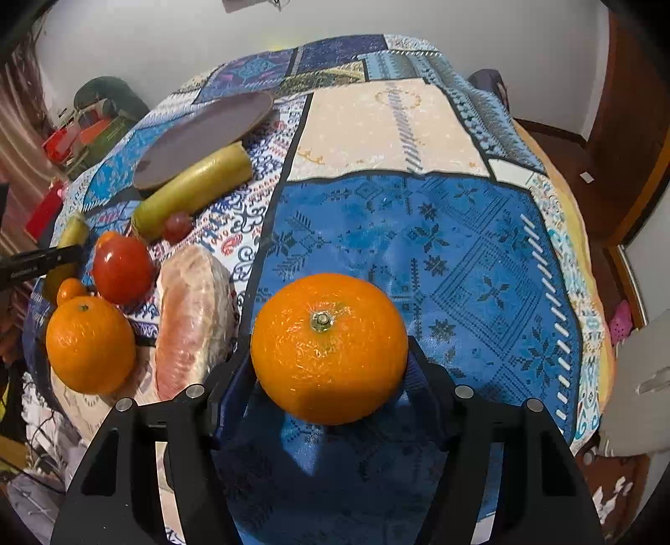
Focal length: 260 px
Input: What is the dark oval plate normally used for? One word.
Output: Serving
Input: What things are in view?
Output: Two oranges, a peeled citrus segment, a tomato, some smaller fruits, a long green vegetable, a dark oval plate and a patterned cloth are in view, with a black gripper in front.
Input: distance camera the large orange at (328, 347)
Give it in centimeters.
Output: 8
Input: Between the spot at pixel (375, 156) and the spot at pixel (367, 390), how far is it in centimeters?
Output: 18
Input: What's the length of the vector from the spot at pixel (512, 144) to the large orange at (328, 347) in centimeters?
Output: 27
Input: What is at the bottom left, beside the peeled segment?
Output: It is a whole orange.
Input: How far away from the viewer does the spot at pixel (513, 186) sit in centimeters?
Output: 16
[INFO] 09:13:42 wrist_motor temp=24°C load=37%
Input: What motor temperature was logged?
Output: 24°C
